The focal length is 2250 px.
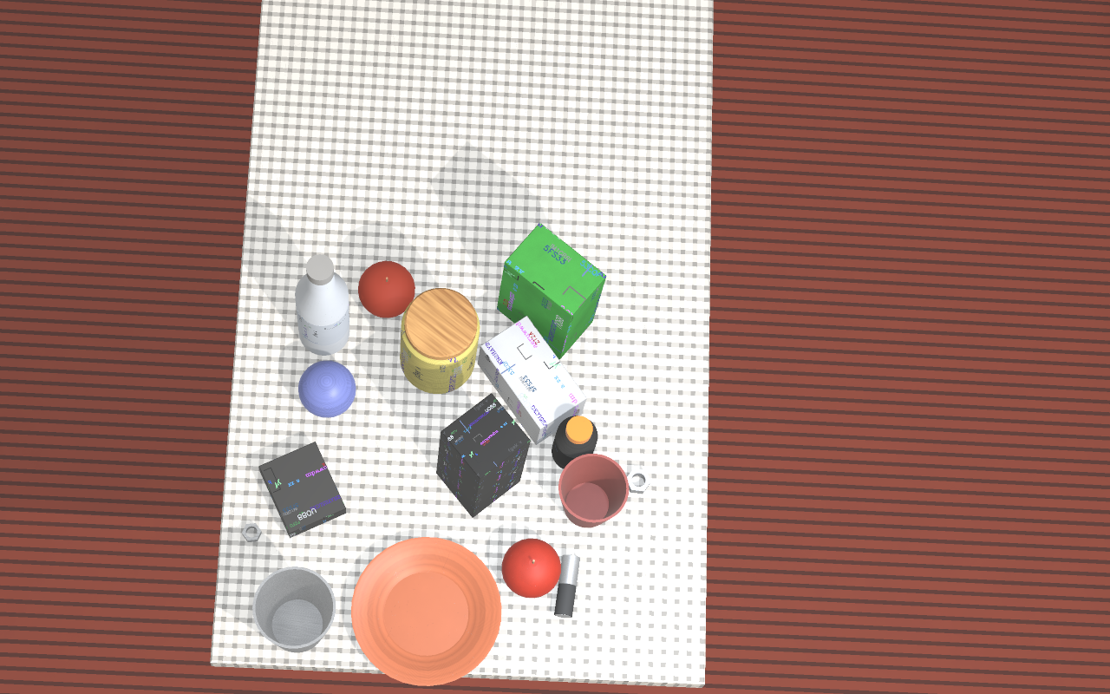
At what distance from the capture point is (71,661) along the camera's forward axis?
10.506ft

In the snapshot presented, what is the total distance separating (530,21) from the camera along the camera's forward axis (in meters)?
2.796

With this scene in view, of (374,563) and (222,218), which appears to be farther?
(222,218)

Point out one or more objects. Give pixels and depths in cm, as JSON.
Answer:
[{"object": "box", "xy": [481, 455], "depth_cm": 243.2}, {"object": "nut", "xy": [638, 474], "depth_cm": 262.6}]

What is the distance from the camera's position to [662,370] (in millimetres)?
2675

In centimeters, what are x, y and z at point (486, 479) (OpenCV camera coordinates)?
(-7.4, 14.4, 245.3)

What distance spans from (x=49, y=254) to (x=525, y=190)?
0.973 metres

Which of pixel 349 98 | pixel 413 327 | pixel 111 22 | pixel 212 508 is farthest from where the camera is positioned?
pixel 111 22

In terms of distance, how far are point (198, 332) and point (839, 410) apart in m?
0.973

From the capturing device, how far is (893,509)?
3.362 meters

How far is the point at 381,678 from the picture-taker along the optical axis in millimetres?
3229

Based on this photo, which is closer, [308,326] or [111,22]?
[308,326]

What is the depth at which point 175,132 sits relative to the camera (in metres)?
3.451

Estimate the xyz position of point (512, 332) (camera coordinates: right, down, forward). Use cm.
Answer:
(-4.9, -1.7, 259.7)

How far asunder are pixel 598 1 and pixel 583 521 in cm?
68.6

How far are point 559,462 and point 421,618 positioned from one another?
0.792 ft

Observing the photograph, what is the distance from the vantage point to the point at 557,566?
254.5 cm

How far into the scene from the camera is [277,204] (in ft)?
8.856
